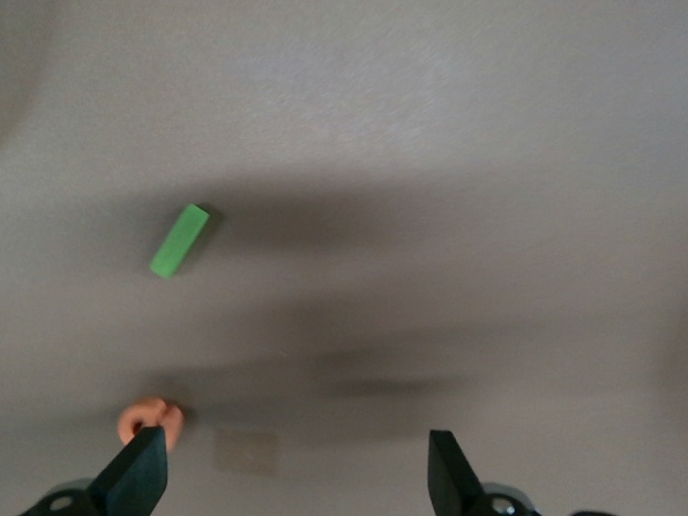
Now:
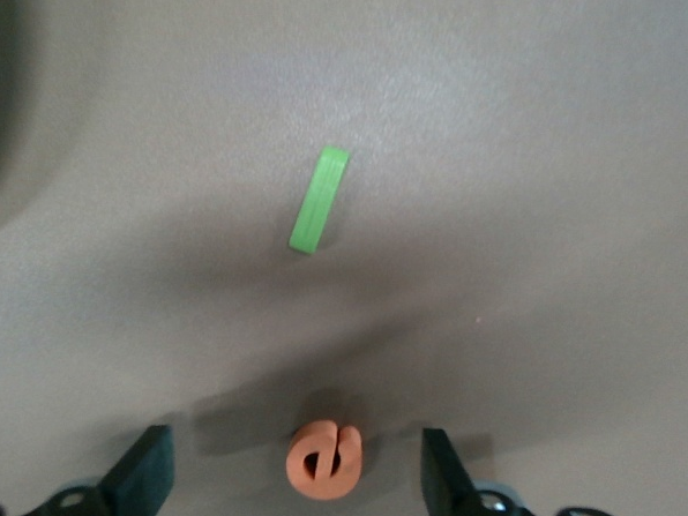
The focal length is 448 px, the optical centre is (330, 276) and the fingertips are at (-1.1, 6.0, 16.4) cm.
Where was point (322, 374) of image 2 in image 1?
[161, 364]
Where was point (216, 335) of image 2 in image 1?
[85, 317]
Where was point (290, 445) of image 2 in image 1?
[126, 412]
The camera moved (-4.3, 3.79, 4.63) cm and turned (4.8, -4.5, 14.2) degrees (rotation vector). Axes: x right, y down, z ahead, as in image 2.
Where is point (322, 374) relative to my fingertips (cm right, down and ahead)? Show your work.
Same point in image 1: (161, 364)
Lens distortion: small
With the camera's turn undone = (161, 364) rotated by (-4.8, 4.5, -14.2) degrees = (227, 436)
Shift in x = 227 - 322 = -95 px
Pixels from centre = 227 - 330 = -103 px
Depth = (focal length × move right - pixels from centre × move ahead) / shift = (448 × (-4.3) - (-103) × 4.63) / (-95) = (-1926.4 - (-476.89)) / (-95) = -1449.51 / (-95) = 15.3 cm
Right of the camera = (x - centre x) × depth / focal length = (322 - 330) × 15.3 / 448 = -0.3 cm
Down from the camera = (y - centre y) × depth / focal length = (374 - 276) × 15.3 / 448 = 3.3 cm
From the fingertips = (right, down, depth) - fingertips = (-0.3, 3.3, 15.3) - (-1.1, 6.0, 16.4) = (0.8, -2.7, -1.1) cm
If I closed now, would that point be between the fingertips? no
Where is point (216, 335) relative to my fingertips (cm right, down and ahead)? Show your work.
Same point in image 1: (85, 317)
Lens distortion: small
With the camera's turn undone = (85, 317) rotated by (-4.8, 4.5, -14.2) degrees = (146, 406)
Shift in y = 406 - 335 = 71 px
Pixels from centre = 406 - 276 = 130 px
Depth = (focal length × move down - pixels from centre × move ahead) / shift = (448 × 3.79 - 130 × 4.63) / 71 = (1697.92 - 601.9) / 71 = 1096.02 / 71 = 15.4 cm
Right of the camera = (x - centre x) × depth / focal length = (216 - 330) × 15.4 / 448 = -3.9 cm
Down from the camera = (y - centre y) × depth / focal length = (335 - 276) × 15.4 / 448 = 2.0 cm
From the fingertips = (right, down, depth) - fingertips = (-3.9, 2.0, 15.4) - (-1.1, 6.0, 16.4) = (-2.8, -4.0, -1.0) cm
If I closed now, would that point be between the fingertips? no
